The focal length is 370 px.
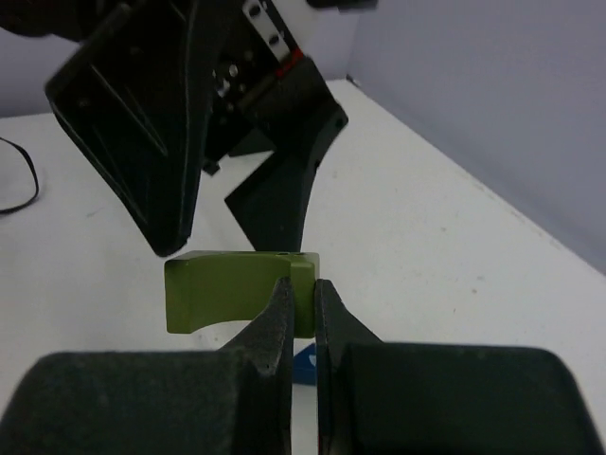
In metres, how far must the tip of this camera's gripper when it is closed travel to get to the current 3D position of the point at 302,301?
0.017

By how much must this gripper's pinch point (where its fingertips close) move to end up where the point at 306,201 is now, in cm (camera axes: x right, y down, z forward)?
(-0.1, -3.8, 8.5)

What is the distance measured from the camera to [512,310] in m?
0.443

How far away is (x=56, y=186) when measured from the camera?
1.551ft

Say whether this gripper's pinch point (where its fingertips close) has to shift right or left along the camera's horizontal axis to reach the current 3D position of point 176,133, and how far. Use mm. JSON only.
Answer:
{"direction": "left", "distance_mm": 49}

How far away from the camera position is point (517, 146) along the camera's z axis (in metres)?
0.609

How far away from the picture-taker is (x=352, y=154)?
2.119 ft

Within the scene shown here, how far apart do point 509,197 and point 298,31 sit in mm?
538

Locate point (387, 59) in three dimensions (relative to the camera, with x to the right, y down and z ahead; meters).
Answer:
(0.163, -0.368, 0.783)

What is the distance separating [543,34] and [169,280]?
635mm

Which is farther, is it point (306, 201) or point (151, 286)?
point (151, 286)

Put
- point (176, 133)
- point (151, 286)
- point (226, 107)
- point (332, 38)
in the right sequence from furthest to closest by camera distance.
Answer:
1. point (332, 38)
2. point (151, 286)
3. point (226, 107)
4. point (176, 133)

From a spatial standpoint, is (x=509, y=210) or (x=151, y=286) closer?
(x=151, y=286)

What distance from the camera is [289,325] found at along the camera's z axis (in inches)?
3.83

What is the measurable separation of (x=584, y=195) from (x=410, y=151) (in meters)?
0.281

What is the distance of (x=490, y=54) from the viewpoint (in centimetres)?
60.6

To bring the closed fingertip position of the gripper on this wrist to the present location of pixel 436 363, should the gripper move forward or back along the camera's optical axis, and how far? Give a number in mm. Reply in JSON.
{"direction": "back", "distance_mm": 115}

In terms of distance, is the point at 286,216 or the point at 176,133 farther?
the point at 286,216

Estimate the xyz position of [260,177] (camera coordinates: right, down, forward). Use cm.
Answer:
(-3.3, -3.7, 24.5)

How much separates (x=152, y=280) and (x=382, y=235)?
29.0 cm

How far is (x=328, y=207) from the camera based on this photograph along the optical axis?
1.743ft

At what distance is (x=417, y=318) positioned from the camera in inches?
16.23

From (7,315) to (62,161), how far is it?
9.90 inches

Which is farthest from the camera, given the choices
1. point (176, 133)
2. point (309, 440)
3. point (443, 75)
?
point (443, 75)

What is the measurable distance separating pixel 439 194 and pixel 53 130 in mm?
607

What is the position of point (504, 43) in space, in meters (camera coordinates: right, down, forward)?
(0.308, -0.302, 0.585)

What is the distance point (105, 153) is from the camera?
0.142m
